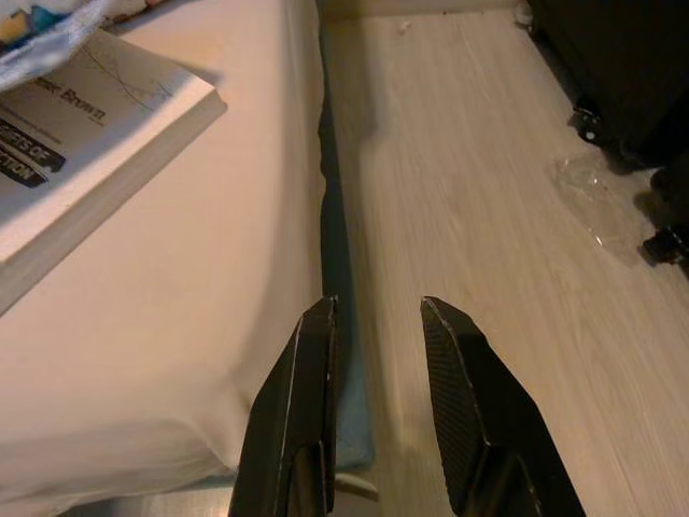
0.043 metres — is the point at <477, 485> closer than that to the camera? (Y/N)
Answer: N.
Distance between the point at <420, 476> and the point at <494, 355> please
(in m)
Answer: Best guess: 0.498 metres.
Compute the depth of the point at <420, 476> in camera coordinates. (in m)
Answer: Close to 0.516 metres.
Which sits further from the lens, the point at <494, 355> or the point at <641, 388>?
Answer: Probably the point at <641, 388>.
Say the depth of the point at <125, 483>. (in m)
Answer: Around 0.194 metres.
